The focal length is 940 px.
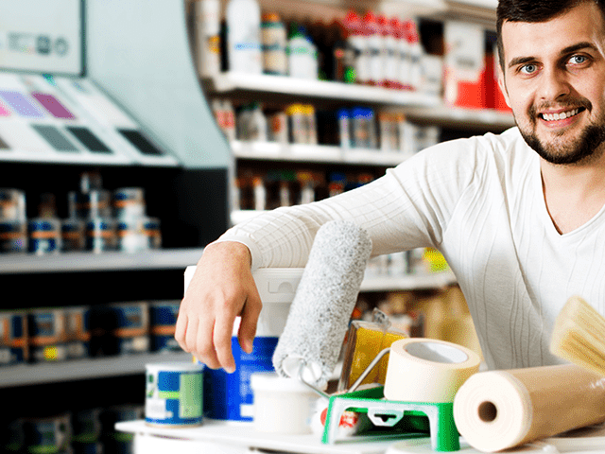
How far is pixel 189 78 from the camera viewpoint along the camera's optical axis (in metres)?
3.22

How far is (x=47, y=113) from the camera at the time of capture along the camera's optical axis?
317cm

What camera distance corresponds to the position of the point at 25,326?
2.89 meters

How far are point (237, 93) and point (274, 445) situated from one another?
2.56 metres

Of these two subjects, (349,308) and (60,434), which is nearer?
(349,308)

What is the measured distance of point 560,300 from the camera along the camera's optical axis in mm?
1629

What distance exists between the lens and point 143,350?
3.09 meters

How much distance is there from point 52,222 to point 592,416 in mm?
2028

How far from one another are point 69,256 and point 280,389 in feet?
5.55

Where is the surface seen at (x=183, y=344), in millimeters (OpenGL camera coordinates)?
(-178, -177, -1419)

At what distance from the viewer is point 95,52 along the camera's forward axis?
3469mm

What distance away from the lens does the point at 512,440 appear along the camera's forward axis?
43.6 inches

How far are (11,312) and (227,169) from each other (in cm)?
84

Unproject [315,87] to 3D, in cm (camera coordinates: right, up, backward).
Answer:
(5, 53, -358)

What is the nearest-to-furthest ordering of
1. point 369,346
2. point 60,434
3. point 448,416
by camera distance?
point 448,416, point 369,346, point 60,434

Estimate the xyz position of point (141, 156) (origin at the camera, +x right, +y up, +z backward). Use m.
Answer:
(-0.54, 0.24, -3.18)

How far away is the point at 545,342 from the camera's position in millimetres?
1650

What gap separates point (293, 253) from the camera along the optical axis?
1595 mm

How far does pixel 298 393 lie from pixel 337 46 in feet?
8.55

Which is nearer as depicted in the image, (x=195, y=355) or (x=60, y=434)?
(x=195, y=355)

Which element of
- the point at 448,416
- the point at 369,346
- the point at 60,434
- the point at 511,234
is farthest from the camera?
the point at 60,434

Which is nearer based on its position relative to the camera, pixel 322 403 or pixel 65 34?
pixel 322 403

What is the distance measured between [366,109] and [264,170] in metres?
0.50
